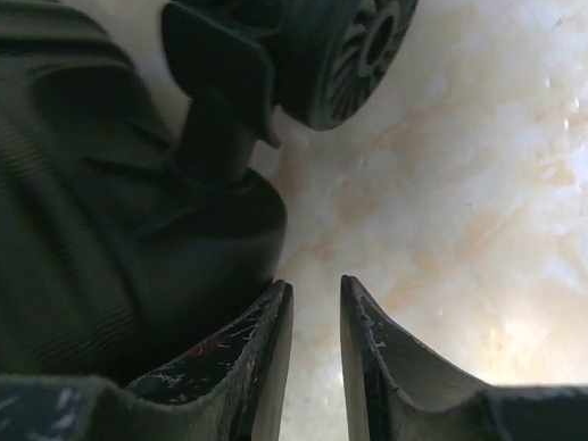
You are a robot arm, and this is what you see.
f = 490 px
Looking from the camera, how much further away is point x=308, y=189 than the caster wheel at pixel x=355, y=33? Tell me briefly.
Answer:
The front-to-back separation from the caster wheel at pixel x=355, y=33 back to point x=308, y=189 is 2.6 in.
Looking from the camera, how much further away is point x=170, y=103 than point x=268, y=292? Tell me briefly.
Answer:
The front-to-back separation from point x=268, y=292 back to point x=170, y=103 is 1.8 in.
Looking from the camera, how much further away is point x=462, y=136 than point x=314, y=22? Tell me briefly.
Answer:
The front-to-back separation from point x=314, y=22 back to point x=462, y=136 is 1.8 in.
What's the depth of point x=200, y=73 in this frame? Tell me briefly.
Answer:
Point x=200, y=73 has a depth from the camera of 4.1 in.
